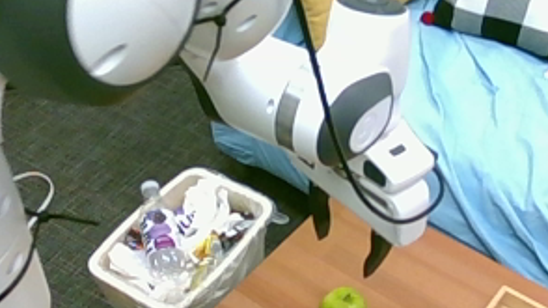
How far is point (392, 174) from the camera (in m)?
0.77
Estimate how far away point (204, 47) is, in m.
0.51
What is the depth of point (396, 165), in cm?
77.2
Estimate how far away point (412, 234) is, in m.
0.82
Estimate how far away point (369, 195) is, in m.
0.83
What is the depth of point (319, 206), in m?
0.94
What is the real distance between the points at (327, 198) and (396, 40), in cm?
26.6
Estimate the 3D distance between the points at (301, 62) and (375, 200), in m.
0.20
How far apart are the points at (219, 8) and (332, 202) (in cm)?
49.5
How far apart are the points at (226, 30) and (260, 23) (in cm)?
2.4
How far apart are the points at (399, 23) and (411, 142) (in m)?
0.14
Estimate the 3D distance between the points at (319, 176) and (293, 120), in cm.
22.0
